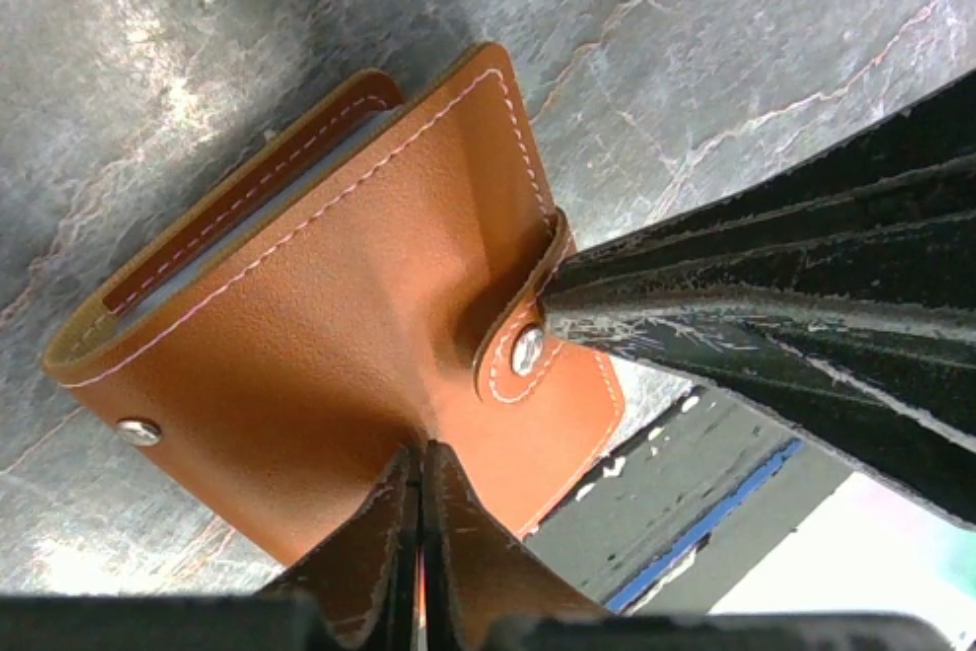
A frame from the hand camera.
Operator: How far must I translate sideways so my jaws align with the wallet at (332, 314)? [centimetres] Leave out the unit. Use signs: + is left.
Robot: 1.3
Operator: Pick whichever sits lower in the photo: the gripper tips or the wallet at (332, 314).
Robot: the gripper tips
